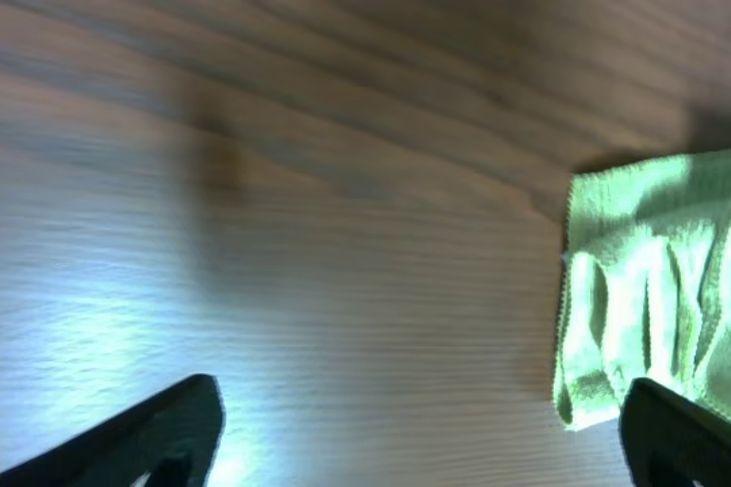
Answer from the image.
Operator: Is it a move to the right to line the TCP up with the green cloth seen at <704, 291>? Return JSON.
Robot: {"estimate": true}
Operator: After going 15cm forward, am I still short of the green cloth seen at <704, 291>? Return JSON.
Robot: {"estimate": false}
